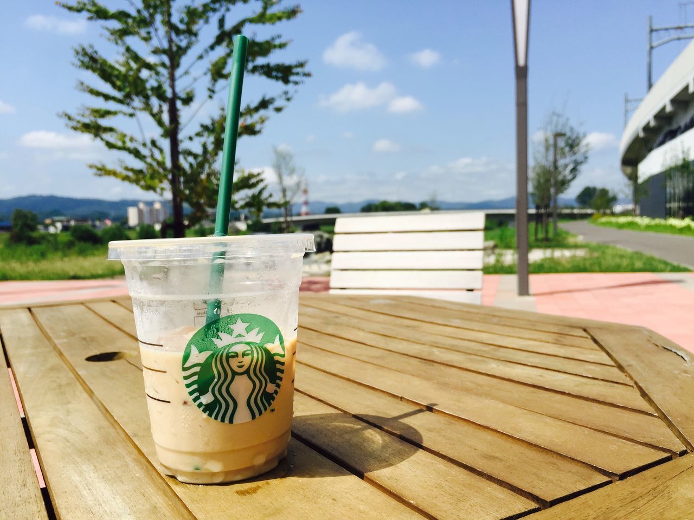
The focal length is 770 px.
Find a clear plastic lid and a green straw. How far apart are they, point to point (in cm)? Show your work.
Clear plastic lid: pixel (211, 247), depth ~ 35.2 cm
Green straw: pixel (227, 170), depth ~ 37.8 cm
Offset in the image plane ~ 3.8 cm
Depth offset = 37.8 - 35.2 = 2.6 cm
Distance = sqrt(offset in the image plane**2 + depth offset**2) = sqrt(3.8**2 + 2.6**2) = 4.6 cm
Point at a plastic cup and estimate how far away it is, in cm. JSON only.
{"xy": [220, 354], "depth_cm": 35.3}
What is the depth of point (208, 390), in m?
0.355
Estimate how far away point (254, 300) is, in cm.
36.3
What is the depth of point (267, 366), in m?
0.362
